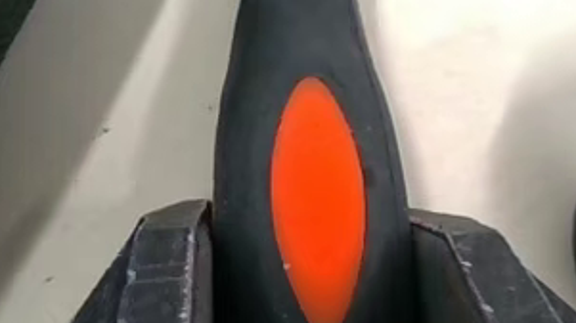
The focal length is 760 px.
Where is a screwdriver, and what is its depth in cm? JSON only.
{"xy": [310, 228], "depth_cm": 9.2}
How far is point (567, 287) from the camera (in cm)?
10.2
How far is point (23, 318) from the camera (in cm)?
10.0
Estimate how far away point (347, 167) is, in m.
0.10
